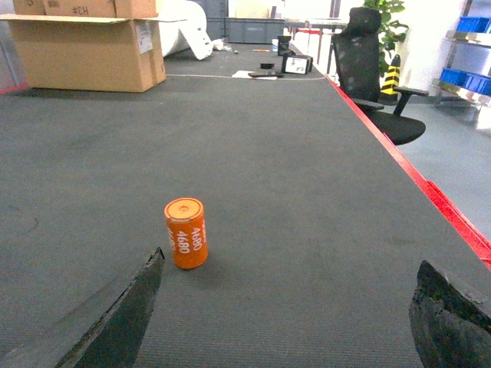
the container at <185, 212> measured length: 9 cm
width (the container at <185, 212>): 4 cm
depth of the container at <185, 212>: 37 cm
